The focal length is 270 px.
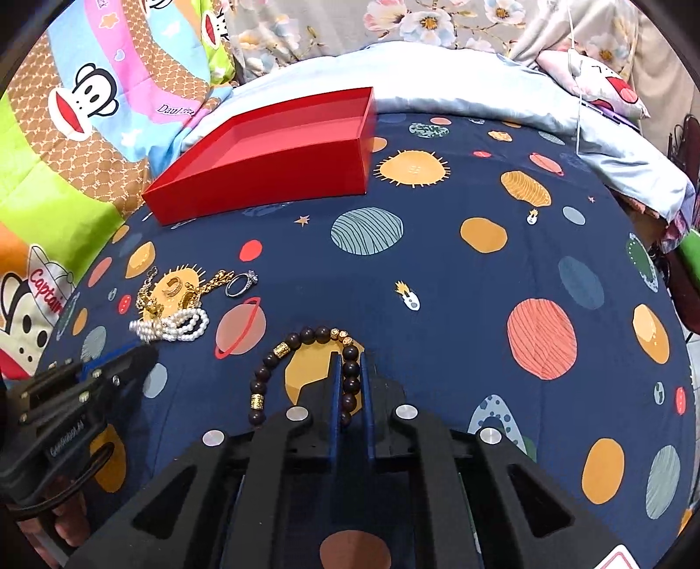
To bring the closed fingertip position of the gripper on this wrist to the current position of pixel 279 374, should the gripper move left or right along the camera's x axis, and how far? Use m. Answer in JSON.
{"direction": "left", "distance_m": 0.038}

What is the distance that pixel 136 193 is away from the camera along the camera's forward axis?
33.6cm

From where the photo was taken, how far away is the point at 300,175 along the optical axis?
7.72 inches

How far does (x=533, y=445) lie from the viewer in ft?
0.284

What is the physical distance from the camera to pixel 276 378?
0.129 meters

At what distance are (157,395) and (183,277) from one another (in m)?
0.099

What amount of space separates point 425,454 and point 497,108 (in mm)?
445

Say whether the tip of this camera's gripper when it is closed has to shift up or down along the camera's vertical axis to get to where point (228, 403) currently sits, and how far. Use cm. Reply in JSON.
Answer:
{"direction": "down", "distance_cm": 2.1}

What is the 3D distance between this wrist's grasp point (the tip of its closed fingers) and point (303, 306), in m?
0.048

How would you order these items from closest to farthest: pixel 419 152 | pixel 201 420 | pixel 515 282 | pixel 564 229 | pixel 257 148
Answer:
pixel 201 420, pixel 515 282, pixel 564 229, pixel 419 152, pixel 257 148

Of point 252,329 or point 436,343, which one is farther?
point 252,329

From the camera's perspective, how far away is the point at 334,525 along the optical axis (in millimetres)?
83

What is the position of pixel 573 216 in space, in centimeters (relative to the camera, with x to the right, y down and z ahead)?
(19.0, -6.7, 16.7)

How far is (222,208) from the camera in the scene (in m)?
0.228

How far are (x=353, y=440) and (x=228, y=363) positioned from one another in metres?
0.080

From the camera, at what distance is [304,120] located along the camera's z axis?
35.5cm

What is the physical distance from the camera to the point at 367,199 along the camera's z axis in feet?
0.666

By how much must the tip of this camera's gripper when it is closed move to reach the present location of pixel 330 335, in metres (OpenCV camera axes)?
(-0.012, -0.016, 0.009)

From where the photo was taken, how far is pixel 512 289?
0.137 meters

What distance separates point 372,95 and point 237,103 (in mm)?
392

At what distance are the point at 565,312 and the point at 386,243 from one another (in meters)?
0.122

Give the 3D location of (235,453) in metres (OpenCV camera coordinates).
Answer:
(-0.034, 0.046, 0.064)

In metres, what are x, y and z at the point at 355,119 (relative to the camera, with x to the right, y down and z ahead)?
(0.006, -0.255, 0.337)

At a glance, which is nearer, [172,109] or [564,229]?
[564,229]

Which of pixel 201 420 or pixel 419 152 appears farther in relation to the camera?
pixel 419 152

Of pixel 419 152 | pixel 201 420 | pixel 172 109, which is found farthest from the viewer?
pixel 172 109

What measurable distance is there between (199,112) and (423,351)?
69.6cm
